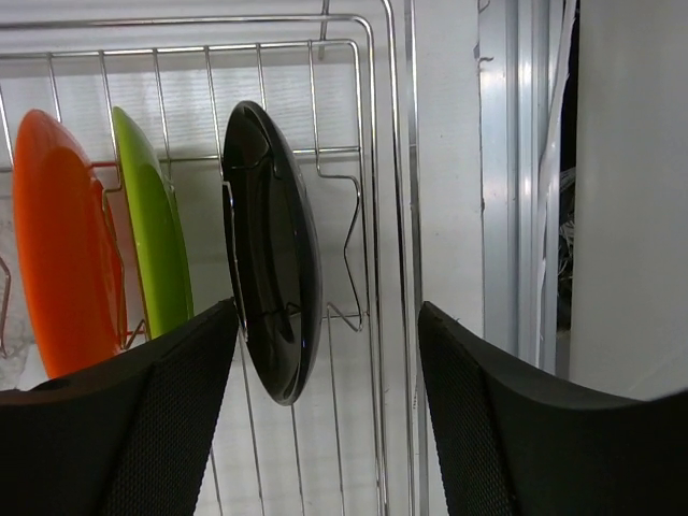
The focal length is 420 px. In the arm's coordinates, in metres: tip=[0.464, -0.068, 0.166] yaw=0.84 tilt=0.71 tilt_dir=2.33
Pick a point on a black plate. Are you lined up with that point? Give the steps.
Black plate: at (274, 270)
Going straight down, the gripper lands at: (325, 301)
Gap right in the picture ≈ -0.022 m
Gap up in the picture ≈ 0.005 m
Picture right, in the arm's axes = (cos(yaw), sin(yaw)) = (cos(0.84), sin(0.84)) = (0.667, 0.745)
Picture up, in the arm's axes = (-sin(yaw), cos(yaw)) = (-0.745, 0.667)
Move = gap right · picture right + gap up · picture up = -0.022 · (0.667, 0.745) + 0.005 · (-0.745, 0.667) = (-0.018, -0.013) m
Target = tip + move = (0.464, -0.068) + (-0.018, -0.013) = (0.446, -0.081) m
Distance to move = √((-0.018)² + (-0.013)²) = 0.022 m
Lined up (within 0.02 m)? 0.022 ≥ 0.02, so no
